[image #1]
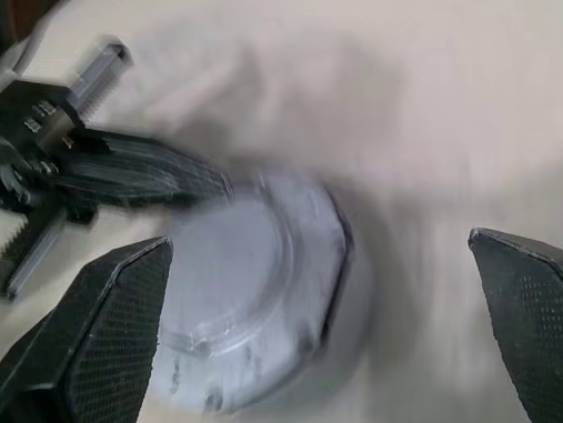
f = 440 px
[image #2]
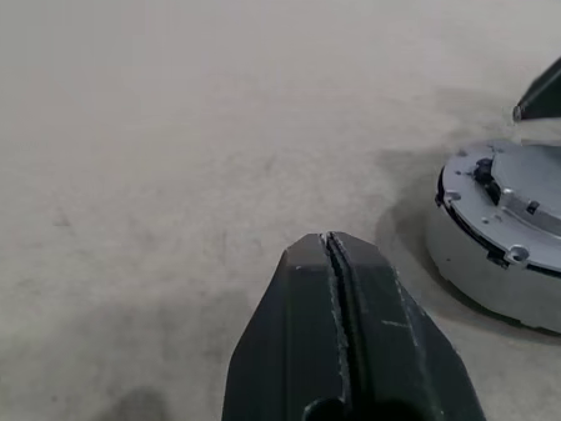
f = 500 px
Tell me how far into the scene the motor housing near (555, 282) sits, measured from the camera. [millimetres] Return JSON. {"result_mm": 159}
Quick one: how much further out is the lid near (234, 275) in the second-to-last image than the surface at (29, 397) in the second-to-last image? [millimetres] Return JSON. {"result_mm": 78}
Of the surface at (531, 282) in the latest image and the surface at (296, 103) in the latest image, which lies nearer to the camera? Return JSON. {"result": "surface at (531, 282) in the latest image"}
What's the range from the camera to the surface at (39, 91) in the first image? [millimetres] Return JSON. {"result_mm": 168}
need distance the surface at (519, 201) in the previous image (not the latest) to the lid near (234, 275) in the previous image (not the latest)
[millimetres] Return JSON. {"result_mm": 111}
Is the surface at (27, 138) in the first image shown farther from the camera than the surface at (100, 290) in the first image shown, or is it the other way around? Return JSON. {"result": "surface at (27, 138) in the first image shown"}
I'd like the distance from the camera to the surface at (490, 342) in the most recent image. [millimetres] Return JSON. {"result_mm": 171}
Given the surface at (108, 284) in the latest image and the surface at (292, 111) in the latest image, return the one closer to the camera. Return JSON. {"result": "surface at (108, 284) in the latest image"}
